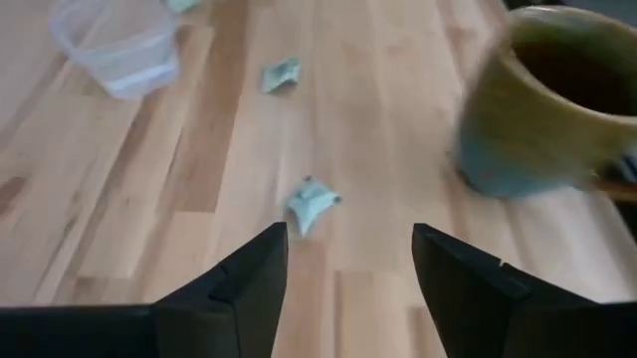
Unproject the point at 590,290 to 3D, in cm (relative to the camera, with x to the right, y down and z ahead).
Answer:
(18.6, 7.7, 22.3)

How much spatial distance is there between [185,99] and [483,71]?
24.8 cm

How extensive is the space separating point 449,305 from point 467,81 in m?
0.313

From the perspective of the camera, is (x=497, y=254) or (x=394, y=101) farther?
(x=394, y=101)

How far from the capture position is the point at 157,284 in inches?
8.15

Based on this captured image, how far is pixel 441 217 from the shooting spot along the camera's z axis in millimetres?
247

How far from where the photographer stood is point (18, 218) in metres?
0.224

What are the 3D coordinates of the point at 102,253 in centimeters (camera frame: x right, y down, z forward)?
(-15.0, 4.9, 21.6)

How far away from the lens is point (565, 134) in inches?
6.76

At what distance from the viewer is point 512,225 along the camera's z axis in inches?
9.76

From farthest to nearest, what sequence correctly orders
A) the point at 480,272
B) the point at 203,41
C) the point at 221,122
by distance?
the point at 203,41 → the point at 221,122 → the point at 480,272

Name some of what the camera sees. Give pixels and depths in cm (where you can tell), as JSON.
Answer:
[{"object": "clear cup", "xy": [122, 44]}, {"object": "mug", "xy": [557, 99], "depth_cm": 16.2}]

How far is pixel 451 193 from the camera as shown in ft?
0.853

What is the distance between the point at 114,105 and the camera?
0.287 m

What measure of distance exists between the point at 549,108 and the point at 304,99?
200mm

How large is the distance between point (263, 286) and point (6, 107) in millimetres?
341

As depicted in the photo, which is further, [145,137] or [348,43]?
[348,43]

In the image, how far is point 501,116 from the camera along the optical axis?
19.2cm
